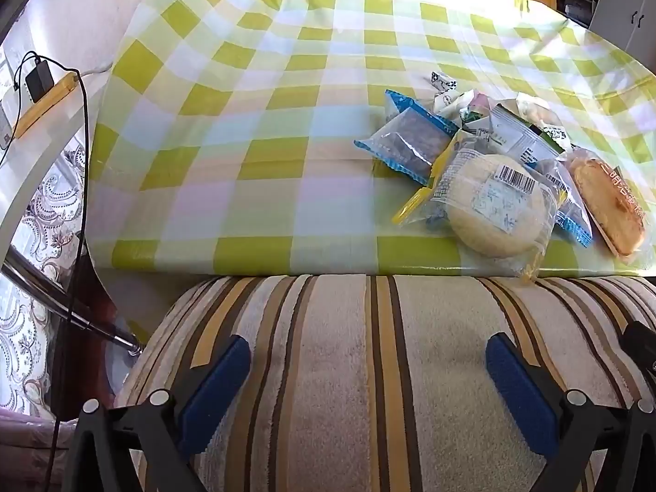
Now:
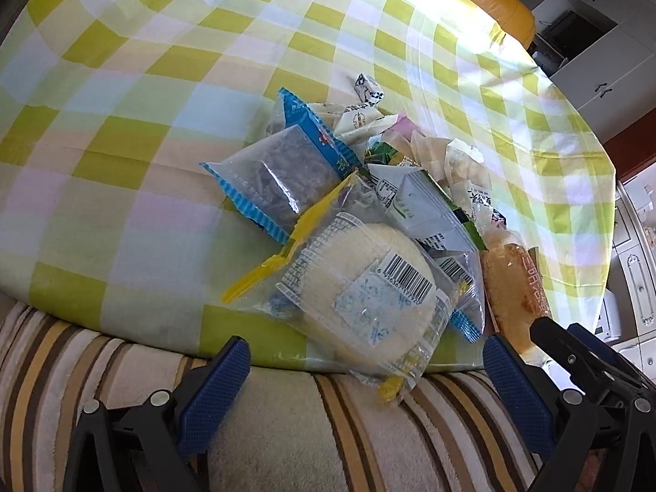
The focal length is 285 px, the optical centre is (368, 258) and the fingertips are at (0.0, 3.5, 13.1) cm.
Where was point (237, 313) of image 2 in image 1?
[401, 239]
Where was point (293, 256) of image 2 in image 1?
[437, 183]
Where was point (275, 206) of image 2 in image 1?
[413, 161]
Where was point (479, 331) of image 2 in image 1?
[589, 236]
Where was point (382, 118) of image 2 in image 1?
[463, 95]
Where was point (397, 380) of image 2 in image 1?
[531, 253]
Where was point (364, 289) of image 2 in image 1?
[490, 190]
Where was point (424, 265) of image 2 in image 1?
[525, 171]
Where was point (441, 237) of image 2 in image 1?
[530, 151]
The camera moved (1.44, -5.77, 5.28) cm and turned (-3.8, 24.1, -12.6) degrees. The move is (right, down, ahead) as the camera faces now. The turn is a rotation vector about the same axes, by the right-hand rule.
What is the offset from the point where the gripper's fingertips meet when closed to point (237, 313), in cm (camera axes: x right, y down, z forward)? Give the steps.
Same point in image 1: (401, 239)
Lens distortion: small
Corrected for the turn = (401, 239) rotated by (3.8, -24.1, 12.6) degrees = (285, 213)
Parallax in y = 213 - 313 = -100 px
Pixels from centre = 213 - 258 = -45 px
Depth = (focal length * move down - pixels from centre * move ahead) / parallax = (285 * (-5.77) - (-45) * 5.28) / (-100) = (-1644.45 - (-237.6)) / (-100) = -1406.85 / (-100) = 14.1 cm
Right of the camera ≈ -7.2 cm
Down from the camera ≈ 3.0 cm
From the fingertips = (right, down, depth) - fingertips = (-7.2, 3.0, 14.1) - (0.0, 3.5, 13.1) = (-7.2, -0.5, 1.0) cm
If I closed now, would that point be between the fingertips? no
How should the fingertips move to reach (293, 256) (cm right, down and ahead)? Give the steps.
Same point in image 1: (437, 183)
Lens distortion: small
Corrected for the turn = (437, 183) rotated by (3.8, -24.1, 12.6) degrees = (333, 168)
Parallax in y = 168 - 256 = -88 px
Pixels from centre = 168 - 258 = -90 px
Depth = (focal length * move down - pixels from centre * move ahead) / parallax = (285 * (-5.77) - (-90) * 5.28) / (-88) = (-1644.45 - (-475.2)) / (-88) = -1169.25 / (-88) = 13.3 cm
Right of the camera = (x - centre x) * depth / focal length = (293 - 368) * 13.3 / 285 = -3.5 cm
Down from the camera = (y - centre y) * depth / focal length = (256 - 258) * 13.3 / 285 = -0.1 cm
From the fingertips = (right, down, depth) - fingertips = (-3.5, -0.1, 13.3) - (0.0, 3.5, 13.1) = (-3.5, -3.6, 0.2) cm
If I closed now, would that point be between the fingertips? no
